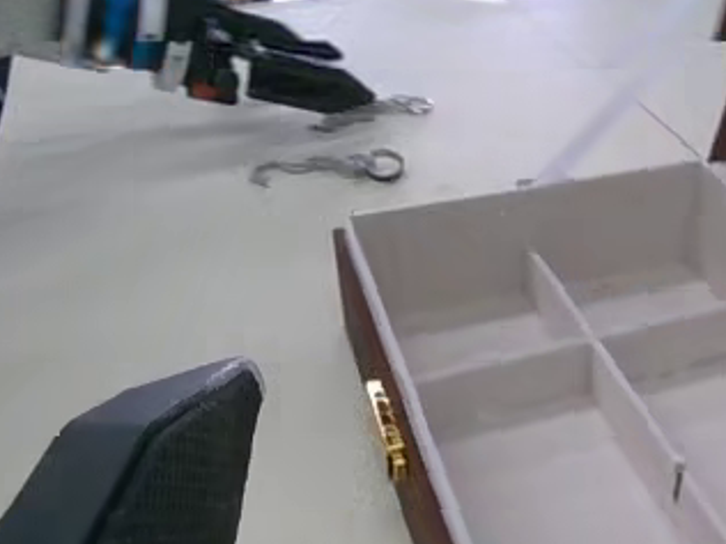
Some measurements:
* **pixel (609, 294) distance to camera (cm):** 39.2
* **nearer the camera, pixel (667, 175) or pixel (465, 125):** pixel (667, 175)
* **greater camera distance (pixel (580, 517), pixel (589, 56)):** pixel (589, 56)
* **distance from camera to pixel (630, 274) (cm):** 40.2
